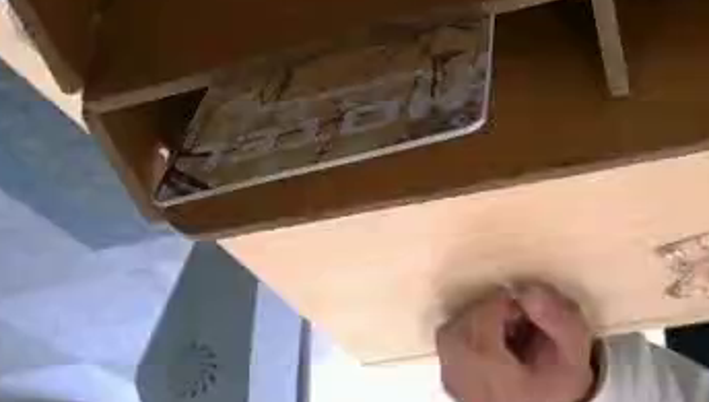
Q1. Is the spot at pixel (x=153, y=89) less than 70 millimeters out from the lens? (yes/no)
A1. no

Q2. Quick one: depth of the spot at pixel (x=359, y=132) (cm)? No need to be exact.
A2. 14 centimeters or so.

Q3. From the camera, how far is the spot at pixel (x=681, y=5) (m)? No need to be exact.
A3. I'd say 0.18 meters.

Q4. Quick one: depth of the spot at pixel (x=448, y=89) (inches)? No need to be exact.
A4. Approximately 5 inches.

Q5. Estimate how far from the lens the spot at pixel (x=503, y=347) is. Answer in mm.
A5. About 548 millimeters.

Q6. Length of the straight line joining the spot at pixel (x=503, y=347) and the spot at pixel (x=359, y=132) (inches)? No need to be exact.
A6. The distance is about 17 inches.

